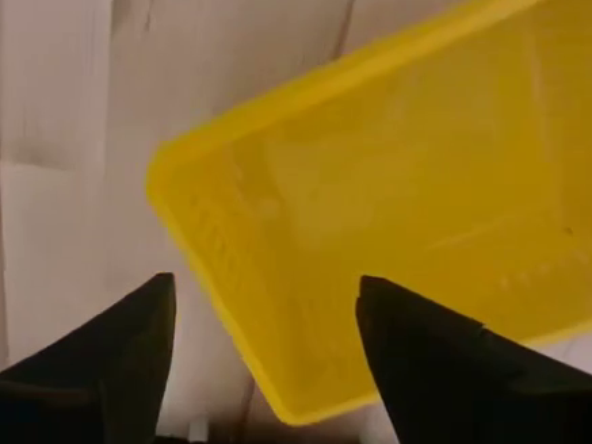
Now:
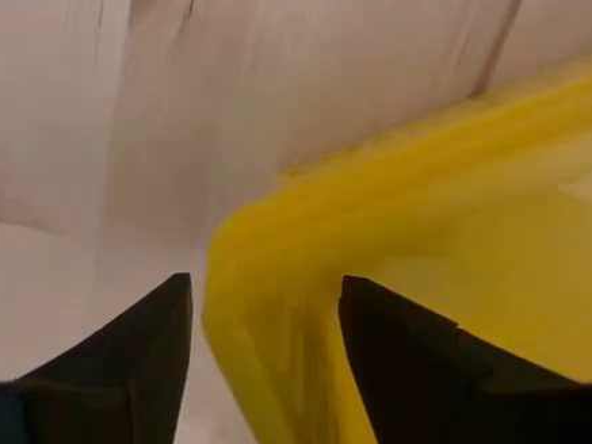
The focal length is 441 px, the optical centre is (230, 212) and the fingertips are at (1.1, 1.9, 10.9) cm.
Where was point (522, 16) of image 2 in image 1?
[355, 11]
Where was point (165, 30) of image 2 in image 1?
[134, 36]
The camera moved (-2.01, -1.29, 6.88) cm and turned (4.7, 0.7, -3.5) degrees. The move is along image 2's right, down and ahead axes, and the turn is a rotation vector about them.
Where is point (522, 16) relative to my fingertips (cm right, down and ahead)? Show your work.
In image 1: (355, 11)
Lens distortion: small
With the camera's turn undone = (355, 11) rotated by (-4.7, -0.7, 3.5) degrees = (356, 61)
Parallax in x = 356 − 522 = -166 px
Pixels from centre = 356 − 230 = 126 px
Depth = (focal length × move right − pixels from centre × move ahead) / parallax = (441 × (-2.01) − 126 × 6.88) / (-166) = (-886.41 − 866.88) / (-166) = -1753.29 / (-166) = 10.6 cm
Right of the camera ≈ 7.2 cm
Down from the camera ≈ -4.7 cm
From the fingertips = (right, down, depth) − fingertips = (7.2, -4.7, 10.6) − (1.1, 1.9, 10.9) = (6.1, -6.6, -0.3) cm
Is that point where the fingertips would close? no
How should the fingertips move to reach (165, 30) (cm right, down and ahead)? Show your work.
In image 1: (134, 36)
Lens distortion: small
With the camera's turn undone = (134, 36) rotated by (-4.7, -0.7, 3.5) degrees = (141, 71)
Parallax in y = 71 − 30 = 41 px
Pixels from centre = 71 − 212 = -141 px
Depth = (focal length × move down − pixels from centre × move ahead) / parallax = (441 × (-1.29) − (-141) × 6.88) / 41 = (-568.89 − (-970.08)) / 41 = 401.19 / 41 = 9.8 cm
Right of the camera = (x − centre x) × depth / focal length = (165 − 230) × 9.8 / 441 = -1.4 cm
Down from the camera = (y − centre y) × depth / focal length = (30 − 212) × 9.8 / 441 = -4.0 cm
From the fingertips = (right, down, depth) − fingertips = (-1.4, -4.0, 9.8) − (1.1, 1.9, 10.9) = (-2.5, -5.9, -1.1) cm
Is that point where the fingertips would close? no
